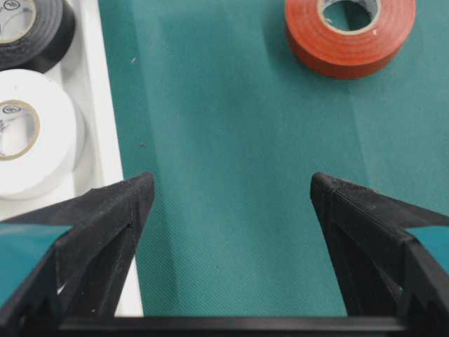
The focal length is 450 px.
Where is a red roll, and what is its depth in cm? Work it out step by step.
Pixel: (351, 53)
Edge pixels: (288, 39), (405, 39)
Apparent size = 405 - 288 = 117 px
Real size ≈ 6.4 cm
Distance from the camera = focal length · real size / apparent size = 450 · 6.4 / 117 = 24.6 cm
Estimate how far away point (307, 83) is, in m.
0.267
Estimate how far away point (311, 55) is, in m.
0.252
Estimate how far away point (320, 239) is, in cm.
24.6
